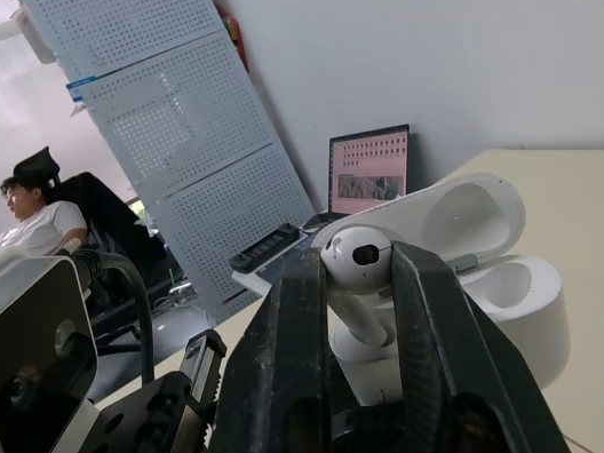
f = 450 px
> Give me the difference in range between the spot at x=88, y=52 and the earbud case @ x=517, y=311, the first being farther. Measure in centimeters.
about 108.2 cm
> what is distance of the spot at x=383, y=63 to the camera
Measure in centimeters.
about 86.0 cm
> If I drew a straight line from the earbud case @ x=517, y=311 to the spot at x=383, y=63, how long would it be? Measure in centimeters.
about 84.3 cm
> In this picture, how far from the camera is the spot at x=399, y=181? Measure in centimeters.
about 90.3 cm
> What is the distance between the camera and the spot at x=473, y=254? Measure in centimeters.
about 11.5 cm
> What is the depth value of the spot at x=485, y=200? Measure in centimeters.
about 11.5 cm
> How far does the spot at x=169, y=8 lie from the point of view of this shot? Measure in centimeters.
about 122.0 cm
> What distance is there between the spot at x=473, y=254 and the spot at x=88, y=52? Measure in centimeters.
about 131.5 cm
